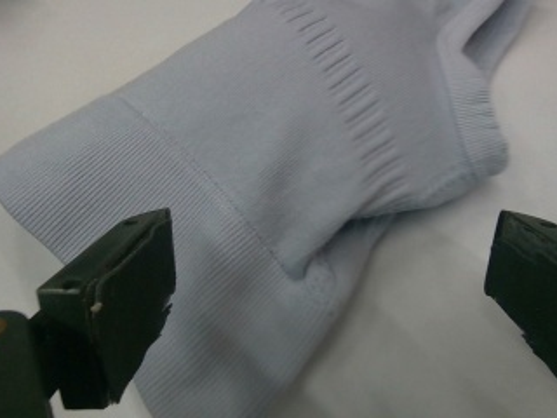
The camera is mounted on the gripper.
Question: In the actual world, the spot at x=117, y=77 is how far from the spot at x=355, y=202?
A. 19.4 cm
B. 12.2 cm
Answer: A.

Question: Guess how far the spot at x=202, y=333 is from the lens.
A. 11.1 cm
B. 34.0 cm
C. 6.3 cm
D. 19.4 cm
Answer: A.

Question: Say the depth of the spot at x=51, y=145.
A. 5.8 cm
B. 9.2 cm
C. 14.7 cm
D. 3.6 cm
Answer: C.

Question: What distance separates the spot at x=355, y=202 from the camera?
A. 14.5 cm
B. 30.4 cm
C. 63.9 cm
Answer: A.

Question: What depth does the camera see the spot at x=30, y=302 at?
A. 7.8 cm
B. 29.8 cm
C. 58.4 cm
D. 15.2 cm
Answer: D.

